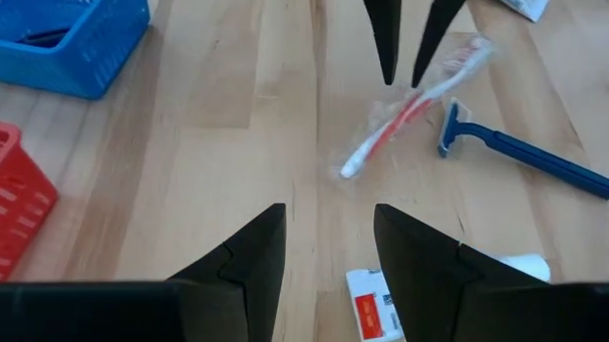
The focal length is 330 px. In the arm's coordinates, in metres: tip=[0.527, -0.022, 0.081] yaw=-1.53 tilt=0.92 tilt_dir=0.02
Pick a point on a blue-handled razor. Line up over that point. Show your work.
Blue-handled razor: at (588, 181)
Where the gripper would land: (319, 280)
Offset right in the image ≈ 0.169 m
Offset up in the image ≈ 0.056 m
Image right, in the arm's axes = (cos(yaw), sin(yaw)) = (cos(-1.53), sin(-1.53)) = (0.041, -0.999)
Image up, in the arm's axes = (-sin(yaw), cos(yaw)) = (0.999, 0.041)
Move = offset right × image right + offset up × image up = 0.169 × (0.041, -0.999) + 0.056 × (0.999, 0.041) = (0.063, -0.167) m
Goal = tip + move = (0.527, -0.022) + (0.063, -0.167) = (0.590, -0.189) m
Distance to move = √(0.063² + (-0.167)²) = 0.178 m
Already lined up (within 0.02 m)? 0.178 ≥ 0.02, so no
